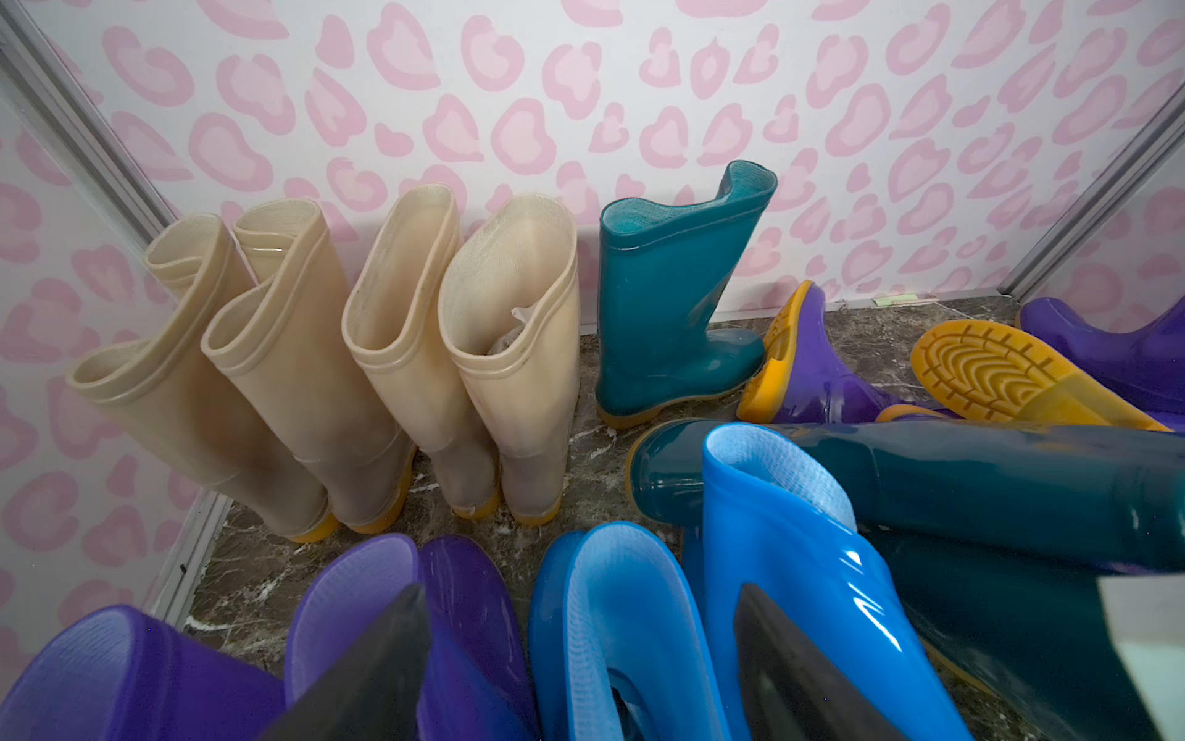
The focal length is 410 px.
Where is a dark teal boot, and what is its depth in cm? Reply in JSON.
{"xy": [673, 251], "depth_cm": 32.1}
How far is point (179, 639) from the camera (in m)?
0.153
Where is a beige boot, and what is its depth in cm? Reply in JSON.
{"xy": [512, 268], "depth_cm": 33.5}
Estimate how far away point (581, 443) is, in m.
0.497
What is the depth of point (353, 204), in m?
0.475
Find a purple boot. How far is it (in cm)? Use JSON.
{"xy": [121, 680], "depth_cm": 12.8}
